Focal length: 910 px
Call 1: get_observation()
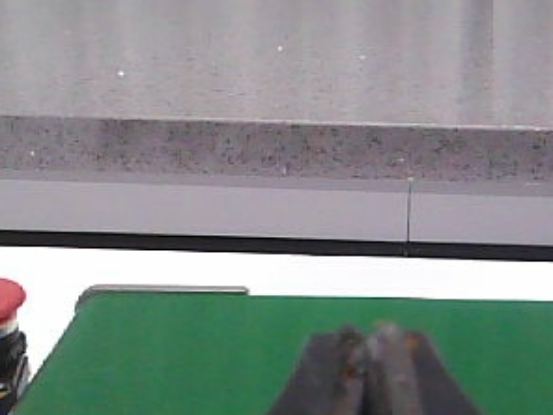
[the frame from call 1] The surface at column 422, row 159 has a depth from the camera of 59.5cm.
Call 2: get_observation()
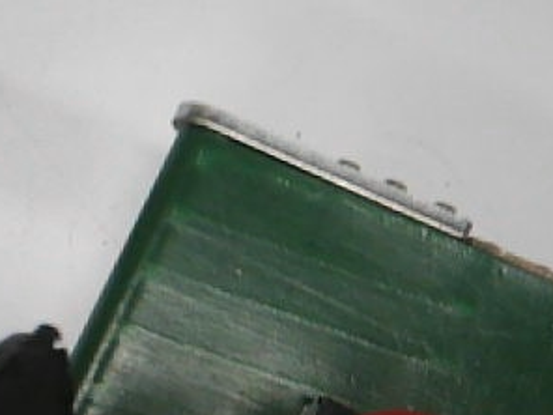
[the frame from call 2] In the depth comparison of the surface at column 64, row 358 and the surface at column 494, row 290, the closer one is the surface at column 64, row 358.
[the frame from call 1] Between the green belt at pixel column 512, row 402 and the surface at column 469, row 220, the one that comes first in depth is the green belt at pixel column 512, row 402.
